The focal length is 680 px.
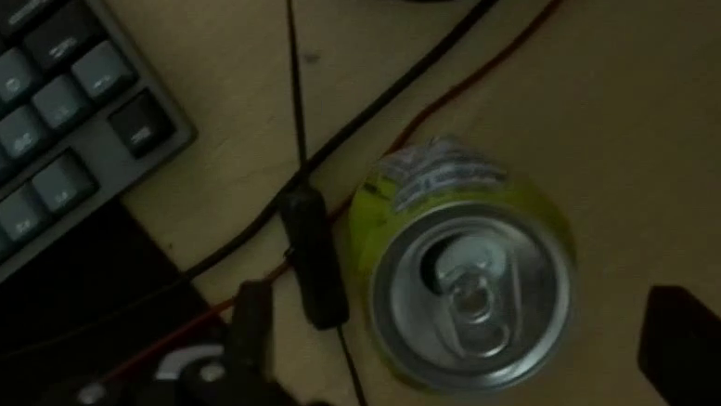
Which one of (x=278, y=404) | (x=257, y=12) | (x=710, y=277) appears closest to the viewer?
(x=278, y=404)

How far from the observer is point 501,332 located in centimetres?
17.6

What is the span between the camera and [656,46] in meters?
0.288

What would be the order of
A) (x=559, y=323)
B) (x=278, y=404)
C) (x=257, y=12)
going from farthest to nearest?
1. (x=257, y=12)
2. (x=559, y=323)
3. (x=278, y=404)

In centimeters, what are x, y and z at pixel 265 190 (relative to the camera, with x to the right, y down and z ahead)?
(-4.1, -0.5, 29.2)

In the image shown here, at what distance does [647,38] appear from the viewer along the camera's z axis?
0.287 meters

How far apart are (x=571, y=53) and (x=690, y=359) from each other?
0.175 metres

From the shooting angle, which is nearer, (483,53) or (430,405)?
(483,53)

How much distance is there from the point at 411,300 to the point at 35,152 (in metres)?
0.162

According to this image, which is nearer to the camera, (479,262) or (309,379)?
(479,262)

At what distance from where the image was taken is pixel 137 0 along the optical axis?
0.913 feet

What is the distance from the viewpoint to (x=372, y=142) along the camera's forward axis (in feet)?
0.954

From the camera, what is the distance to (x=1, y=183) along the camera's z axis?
260 mm

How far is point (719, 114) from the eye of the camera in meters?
0.293

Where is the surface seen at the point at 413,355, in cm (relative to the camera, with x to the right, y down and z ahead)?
(1.4, 4.0, 17.9)

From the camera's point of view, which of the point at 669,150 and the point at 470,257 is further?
the point at 669,150

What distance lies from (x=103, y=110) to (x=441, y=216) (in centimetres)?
15.2

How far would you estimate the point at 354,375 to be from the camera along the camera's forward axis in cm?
30.6

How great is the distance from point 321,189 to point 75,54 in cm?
11.0

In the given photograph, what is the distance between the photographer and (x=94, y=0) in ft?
0.838

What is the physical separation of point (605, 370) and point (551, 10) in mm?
160

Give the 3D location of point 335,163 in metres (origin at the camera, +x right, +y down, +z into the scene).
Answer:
(-0.011, -0.017, 0.292)

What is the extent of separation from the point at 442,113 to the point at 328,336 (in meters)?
0.110
